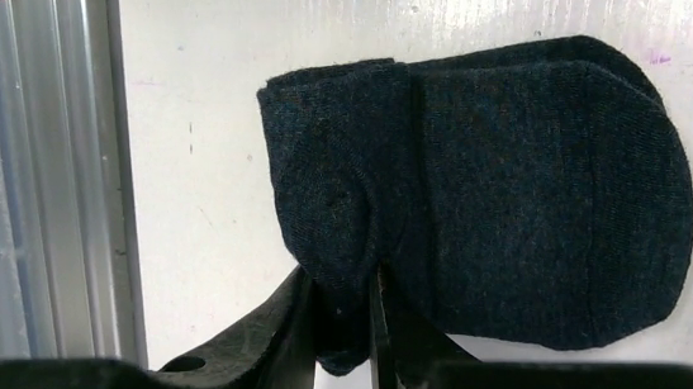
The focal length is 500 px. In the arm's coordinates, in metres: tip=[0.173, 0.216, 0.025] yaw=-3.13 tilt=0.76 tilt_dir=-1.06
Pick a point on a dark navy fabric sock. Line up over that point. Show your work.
Dark navy fabric sock: pixel (513, 178)
Going straight down, the gripper lands at: (370, 254)
Error right in the image ≈ 0.045 m
Error up in the image ≈ 0.030 m
Image right, in the arm's axes = (cos(yaw), sin(yaw)) = (cos(-3.13), sin(-3.13)) = (-1.000, -0.012)
Image up, in the arm's axes = (-sin(yaw), cos(yaw)) = (0.012, -1.000)
Move = error right · image right + error up · image up = 0.045 · (-1.000, -0.012) + 0.030 · (0.012, -1.000) = (-0.045, -0.031) m
New position = tip + move = (0.173, 0.216) + (-0.045, -0.031) = (0.128, 0.185) m
Length of the move = √((-0.045)² + (-0.031)²) = 0.055 m
Lined up to begin with (within 0.02 m)? 0.055 ≥ 0.02, so no
